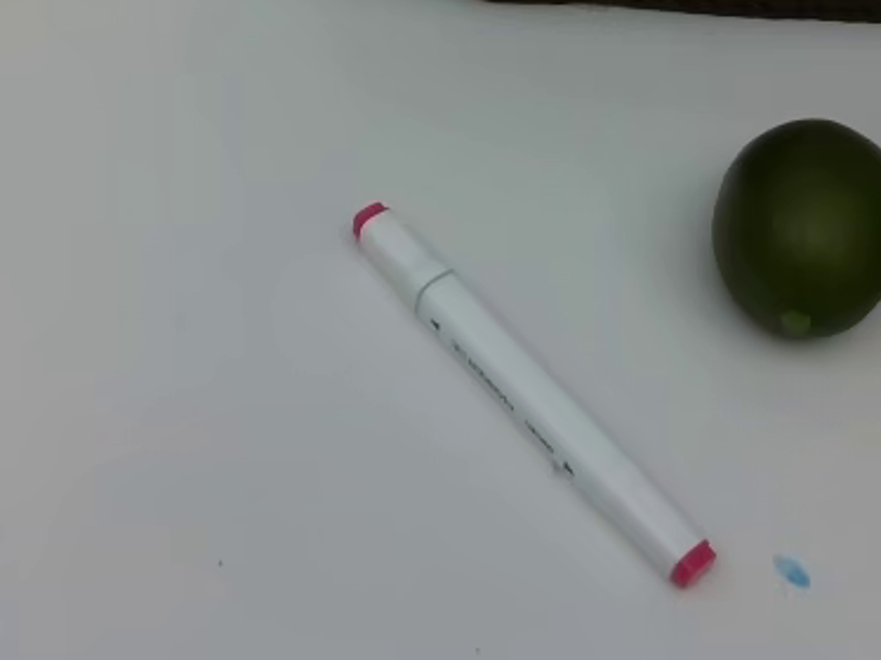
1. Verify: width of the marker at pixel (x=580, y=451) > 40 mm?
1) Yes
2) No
2
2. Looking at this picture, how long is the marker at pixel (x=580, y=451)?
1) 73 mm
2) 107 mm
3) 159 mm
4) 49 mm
3
